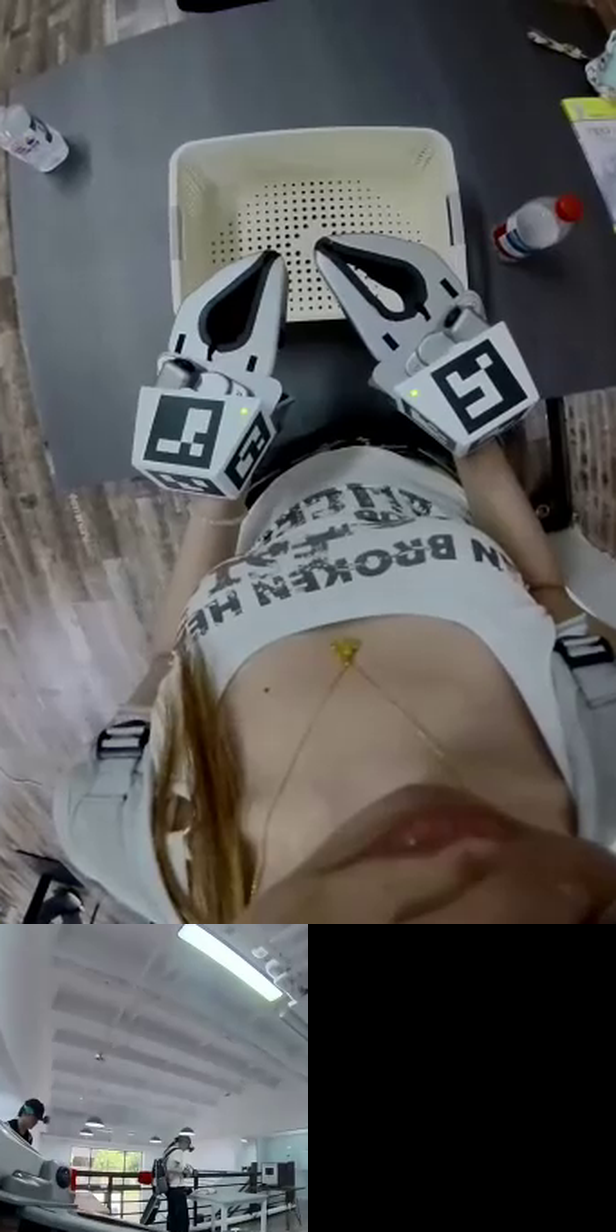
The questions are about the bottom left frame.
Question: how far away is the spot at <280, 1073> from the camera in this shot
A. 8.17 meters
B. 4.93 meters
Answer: B

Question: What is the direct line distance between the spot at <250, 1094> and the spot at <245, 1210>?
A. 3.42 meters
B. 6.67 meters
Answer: A

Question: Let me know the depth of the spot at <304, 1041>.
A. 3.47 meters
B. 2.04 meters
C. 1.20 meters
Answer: A

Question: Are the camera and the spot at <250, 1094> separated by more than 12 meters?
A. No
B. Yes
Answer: A

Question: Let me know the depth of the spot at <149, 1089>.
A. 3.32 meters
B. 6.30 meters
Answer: B

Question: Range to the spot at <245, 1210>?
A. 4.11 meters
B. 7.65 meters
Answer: A

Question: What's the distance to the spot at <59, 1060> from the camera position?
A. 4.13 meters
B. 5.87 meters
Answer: B

